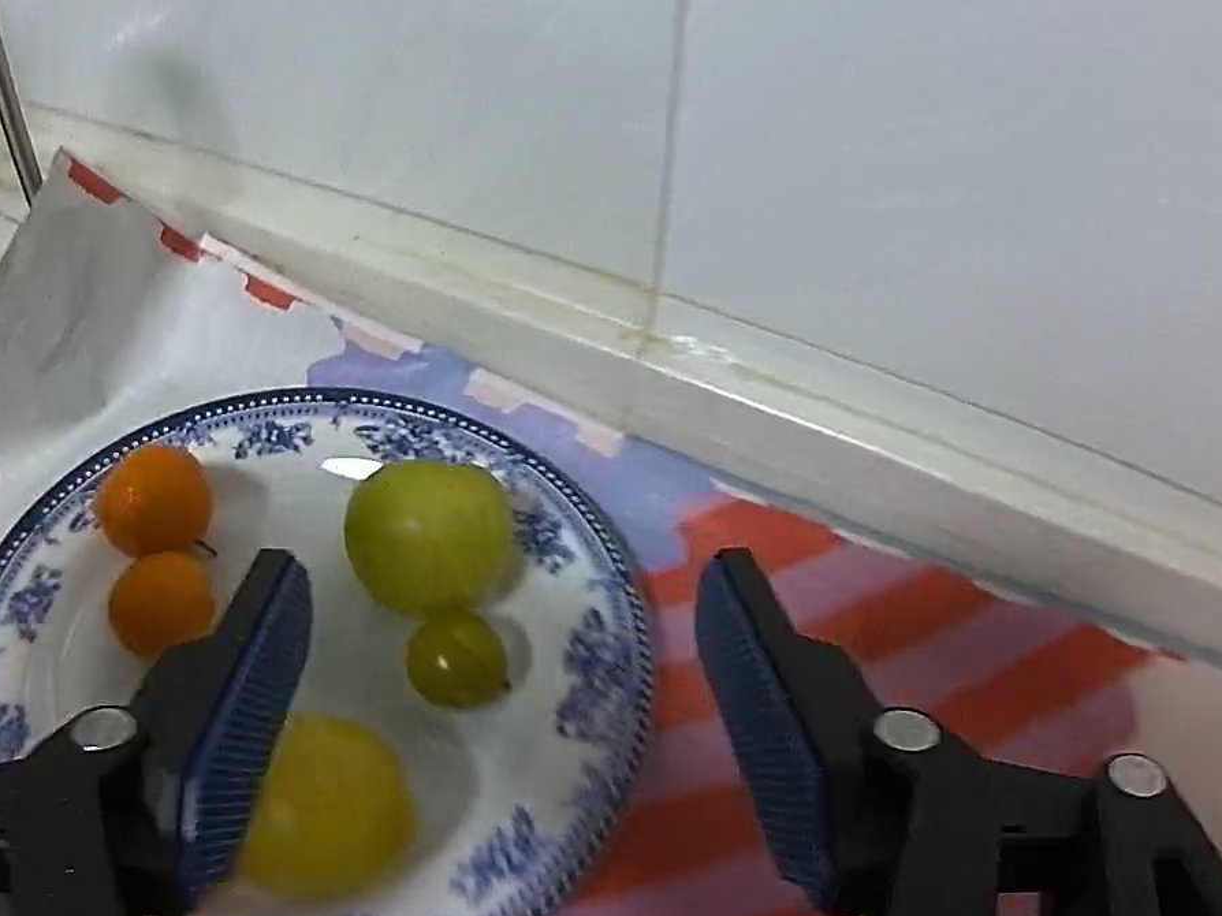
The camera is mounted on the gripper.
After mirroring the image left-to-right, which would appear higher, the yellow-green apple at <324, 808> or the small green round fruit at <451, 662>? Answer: the small green round fruit
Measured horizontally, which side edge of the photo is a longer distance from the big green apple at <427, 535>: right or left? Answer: right
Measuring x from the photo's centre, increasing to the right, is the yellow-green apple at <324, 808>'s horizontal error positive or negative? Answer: negative
